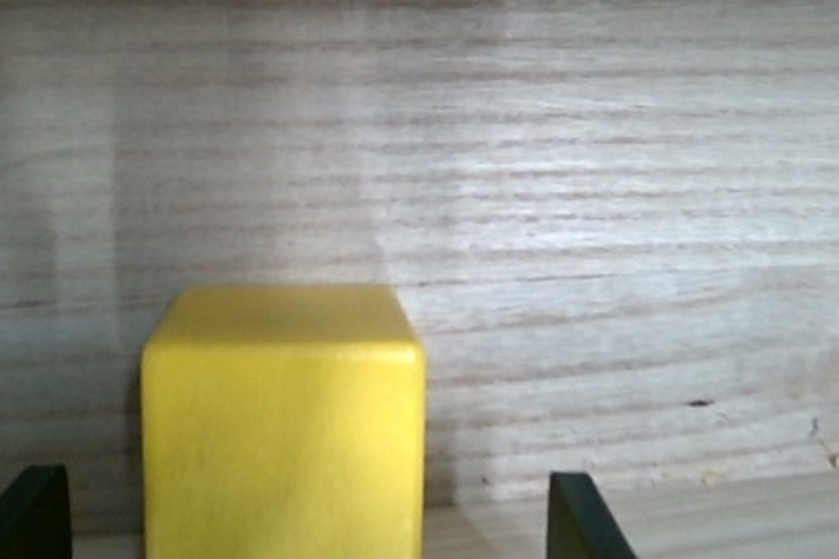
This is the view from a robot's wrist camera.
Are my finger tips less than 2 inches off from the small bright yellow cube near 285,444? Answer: yes
